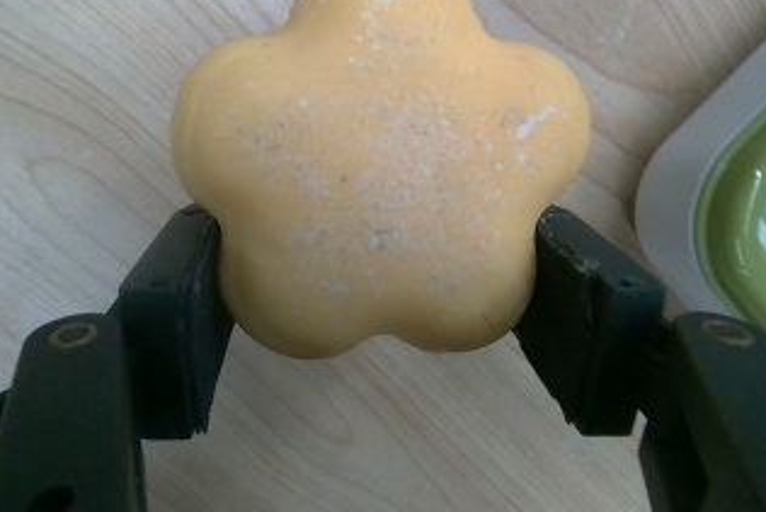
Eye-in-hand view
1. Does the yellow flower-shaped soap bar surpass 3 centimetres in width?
Yes
